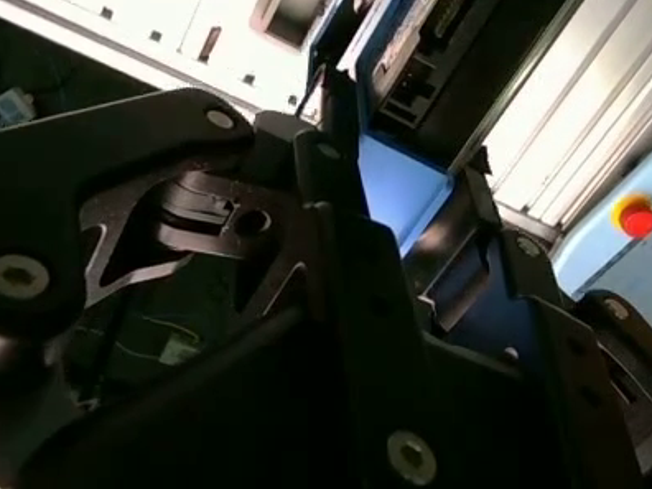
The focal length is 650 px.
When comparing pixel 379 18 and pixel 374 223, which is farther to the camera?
pixel 379 18

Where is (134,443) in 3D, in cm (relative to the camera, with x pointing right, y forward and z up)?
(-1.8, 6.3, -1.8)

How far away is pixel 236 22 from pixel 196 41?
36mm

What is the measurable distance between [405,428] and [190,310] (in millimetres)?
1695

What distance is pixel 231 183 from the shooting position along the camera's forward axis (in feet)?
0.34

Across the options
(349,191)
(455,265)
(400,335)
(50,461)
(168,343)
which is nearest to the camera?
(50,461)

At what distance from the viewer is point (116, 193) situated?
0.288 feet

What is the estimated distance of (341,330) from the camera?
77 millimetres

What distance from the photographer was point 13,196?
7.6 centimetres

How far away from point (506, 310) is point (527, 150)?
1.600 feet

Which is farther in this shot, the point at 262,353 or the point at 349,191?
the point at 349,191

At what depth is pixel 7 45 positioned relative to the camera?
4.340 ft

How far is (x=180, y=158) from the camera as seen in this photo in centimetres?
9.7

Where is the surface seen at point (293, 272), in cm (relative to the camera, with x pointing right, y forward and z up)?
(-0.5, 9.6, -0.4)

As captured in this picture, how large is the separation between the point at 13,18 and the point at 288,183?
1.568 feet

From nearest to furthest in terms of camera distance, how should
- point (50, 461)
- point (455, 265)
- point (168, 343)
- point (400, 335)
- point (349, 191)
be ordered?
point (50, 461) → point (400, 335) → point (349, 191) → point (455, 265) → point (168, 343)

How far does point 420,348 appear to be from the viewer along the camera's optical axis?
0.08 metres

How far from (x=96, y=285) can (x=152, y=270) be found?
1.2 cm

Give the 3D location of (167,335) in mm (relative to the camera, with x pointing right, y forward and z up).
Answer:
(-417, 1769, -236)

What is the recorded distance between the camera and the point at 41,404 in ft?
0.23

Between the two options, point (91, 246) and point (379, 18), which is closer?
point (91, 246)

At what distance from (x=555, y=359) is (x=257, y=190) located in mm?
52

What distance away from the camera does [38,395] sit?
0.230ft
